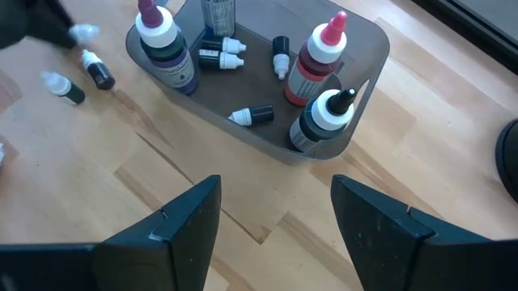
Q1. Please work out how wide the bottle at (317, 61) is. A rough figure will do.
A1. 3 centimeters.

